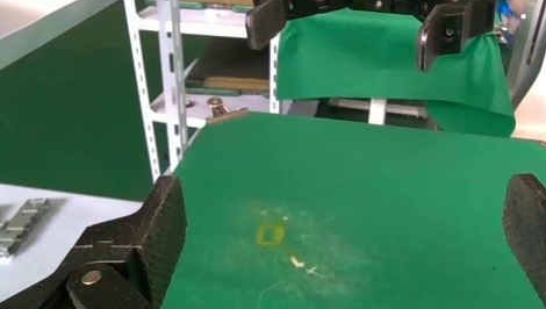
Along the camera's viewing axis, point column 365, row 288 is 505 millimeters out.
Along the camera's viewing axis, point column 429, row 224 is 586 millimeters out.
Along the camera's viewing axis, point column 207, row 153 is 701 millimeters out.
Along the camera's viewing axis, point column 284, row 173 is 665 millimeters out.
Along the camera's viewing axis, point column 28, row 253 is 685 millimeters out.
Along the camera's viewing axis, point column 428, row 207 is 611 millimeters out.
